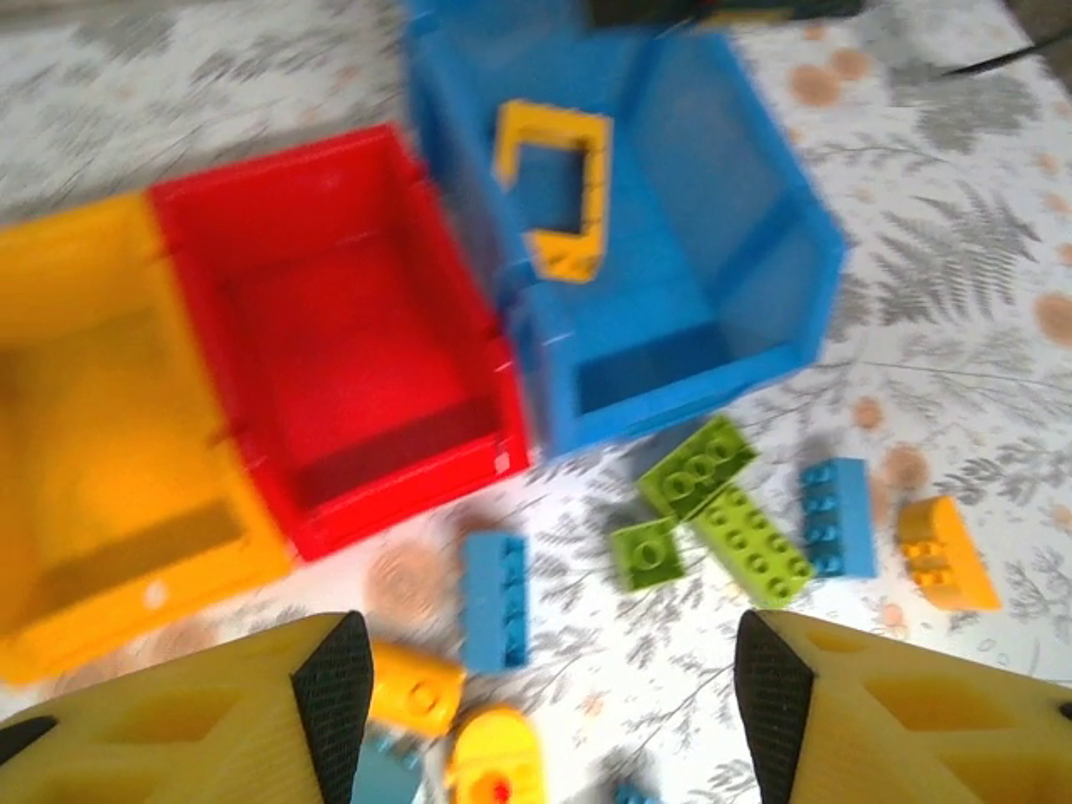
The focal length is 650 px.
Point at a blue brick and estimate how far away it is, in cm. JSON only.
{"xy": [838, 518], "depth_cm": 34.4}
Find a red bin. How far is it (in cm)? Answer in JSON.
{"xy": [337, 335], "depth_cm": 36.1}
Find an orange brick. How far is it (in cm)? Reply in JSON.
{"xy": [947, 555], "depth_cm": 34.3}
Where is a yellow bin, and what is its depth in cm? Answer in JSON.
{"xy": [84, 421], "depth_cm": 32.7}
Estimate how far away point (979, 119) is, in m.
0.492
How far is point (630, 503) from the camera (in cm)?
36.0
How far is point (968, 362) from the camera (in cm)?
42.2
